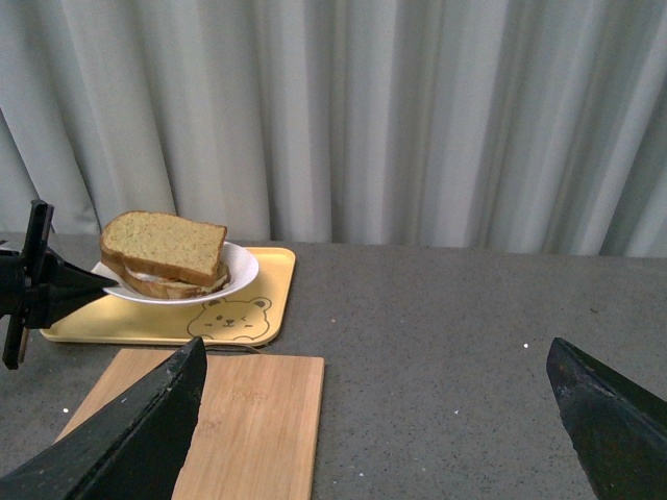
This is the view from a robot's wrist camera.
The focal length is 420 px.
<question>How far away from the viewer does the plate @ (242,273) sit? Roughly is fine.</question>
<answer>56cm.</answer>
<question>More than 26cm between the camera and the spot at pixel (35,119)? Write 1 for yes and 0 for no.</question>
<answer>1</answer>
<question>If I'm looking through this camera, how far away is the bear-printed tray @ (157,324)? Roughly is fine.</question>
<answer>53cm.</answer>
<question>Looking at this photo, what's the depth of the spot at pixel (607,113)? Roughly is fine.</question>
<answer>61cm.</answer>
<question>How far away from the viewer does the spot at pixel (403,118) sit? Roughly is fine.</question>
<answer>63cm.</answer>
